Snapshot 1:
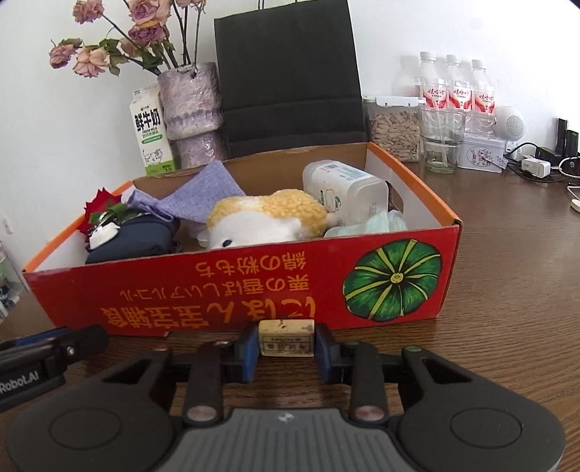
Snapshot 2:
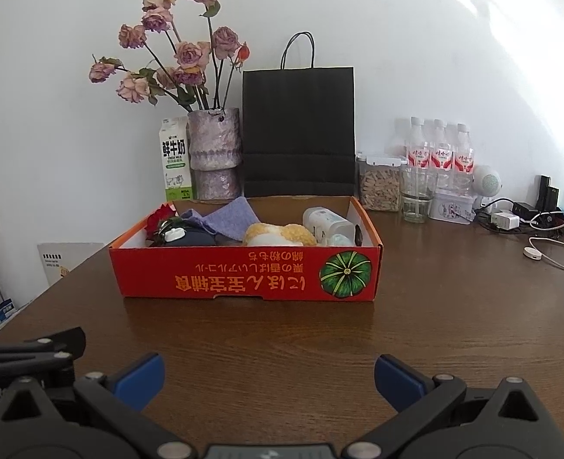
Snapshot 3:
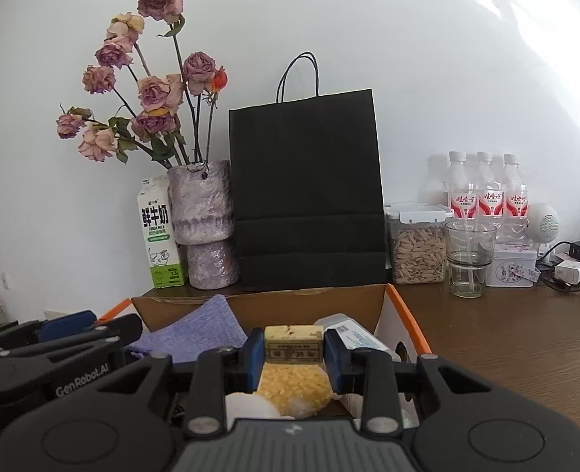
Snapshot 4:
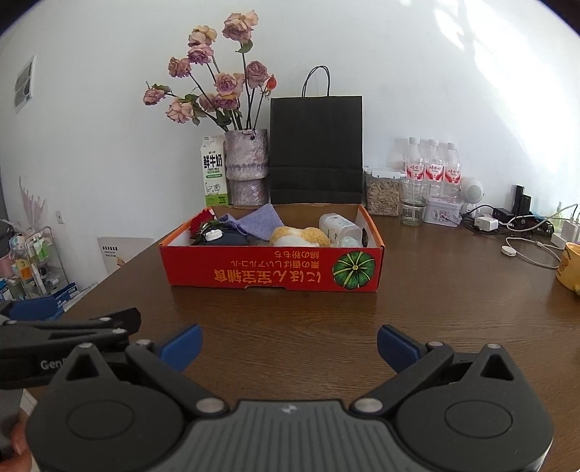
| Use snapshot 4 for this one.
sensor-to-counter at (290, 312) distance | 345 mm |
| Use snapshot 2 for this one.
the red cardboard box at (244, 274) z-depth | 361 mm |
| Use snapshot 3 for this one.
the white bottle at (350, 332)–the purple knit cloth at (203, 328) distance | 170 mm |
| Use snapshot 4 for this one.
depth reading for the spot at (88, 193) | 1043 mm |
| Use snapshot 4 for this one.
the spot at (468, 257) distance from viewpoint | 473 mm |
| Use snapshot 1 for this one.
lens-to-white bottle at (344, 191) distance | 229 mm |
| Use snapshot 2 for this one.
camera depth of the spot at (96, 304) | 373 mm |
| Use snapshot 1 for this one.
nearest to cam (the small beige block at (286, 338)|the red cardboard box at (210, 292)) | the small beige block |
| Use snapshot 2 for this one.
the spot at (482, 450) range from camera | 43 mm |
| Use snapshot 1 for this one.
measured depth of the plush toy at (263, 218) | 187 mm |
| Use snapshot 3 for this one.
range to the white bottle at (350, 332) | 240 mm |
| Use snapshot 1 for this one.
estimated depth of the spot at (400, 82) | 520 mm |
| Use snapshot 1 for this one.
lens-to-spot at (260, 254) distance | 141 mm |
